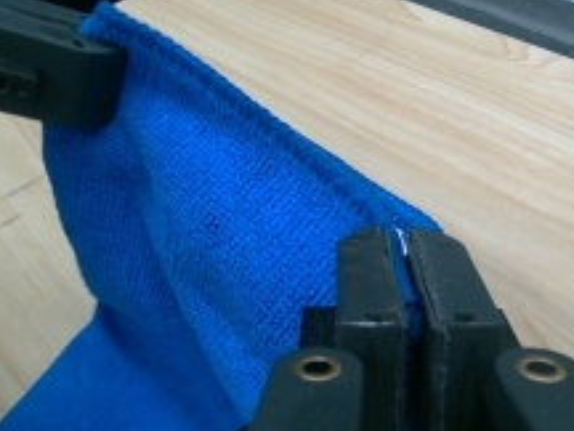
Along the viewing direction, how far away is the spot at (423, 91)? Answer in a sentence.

That's 34.2 cm.

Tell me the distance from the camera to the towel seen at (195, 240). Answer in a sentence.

It's about 12.7 cm away.

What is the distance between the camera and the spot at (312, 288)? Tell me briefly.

Roughly 10.3 cm.

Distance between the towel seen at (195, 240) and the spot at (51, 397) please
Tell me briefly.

About 13.8 cm, straight-line.

